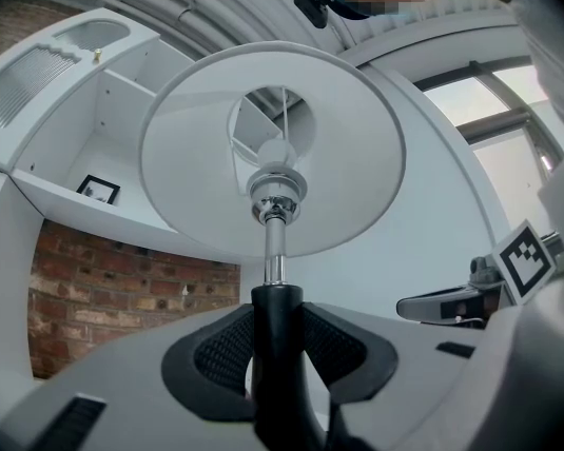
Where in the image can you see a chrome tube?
(272, 255)

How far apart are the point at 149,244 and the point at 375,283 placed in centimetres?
81.5

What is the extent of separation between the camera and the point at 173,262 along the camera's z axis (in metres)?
0.49

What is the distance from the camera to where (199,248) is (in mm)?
380

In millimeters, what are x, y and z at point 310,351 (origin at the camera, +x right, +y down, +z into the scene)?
(19, 82, 88)

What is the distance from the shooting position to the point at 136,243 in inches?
13.48

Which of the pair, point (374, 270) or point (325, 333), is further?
point (374, 270)

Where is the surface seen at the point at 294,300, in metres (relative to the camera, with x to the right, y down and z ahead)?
(0.009, 0.051, 0.102)

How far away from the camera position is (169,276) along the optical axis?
1.533ft

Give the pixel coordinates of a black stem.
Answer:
(274, 318)

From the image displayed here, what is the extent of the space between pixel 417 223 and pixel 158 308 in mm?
1013

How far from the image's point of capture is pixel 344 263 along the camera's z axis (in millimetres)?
707

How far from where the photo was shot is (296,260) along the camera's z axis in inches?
34.36

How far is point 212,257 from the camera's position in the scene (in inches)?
19.96

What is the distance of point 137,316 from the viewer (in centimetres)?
34.6

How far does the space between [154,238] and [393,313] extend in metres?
0.82

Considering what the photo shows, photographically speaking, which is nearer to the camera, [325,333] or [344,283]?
[325,333]

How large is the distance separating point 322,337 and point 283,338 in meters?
0.02

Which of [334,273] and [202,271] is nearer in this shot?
[202,271]
